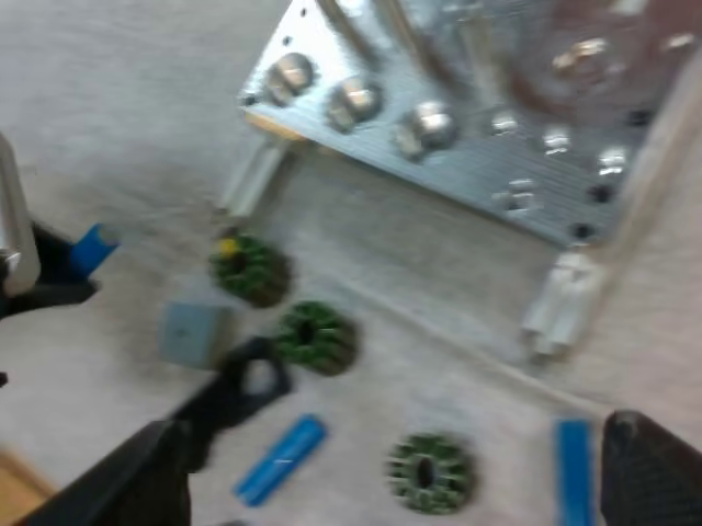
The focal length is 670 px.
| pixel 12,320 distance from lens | 527 millimeters. |
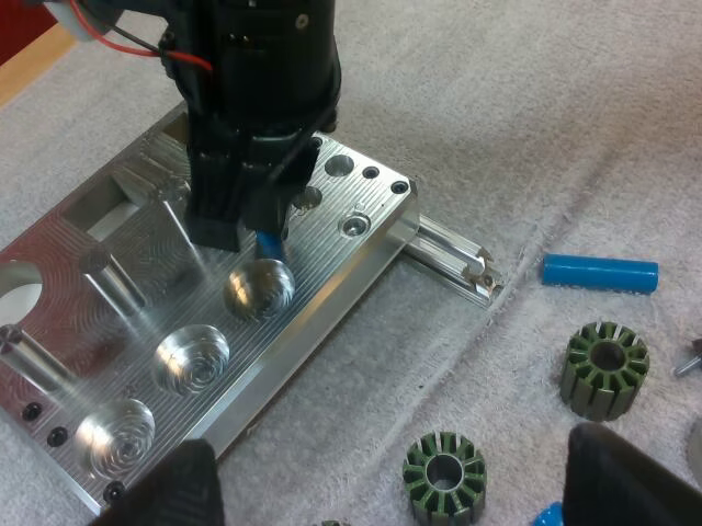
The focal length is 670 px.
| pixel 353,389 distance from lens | 391 millimeters. |
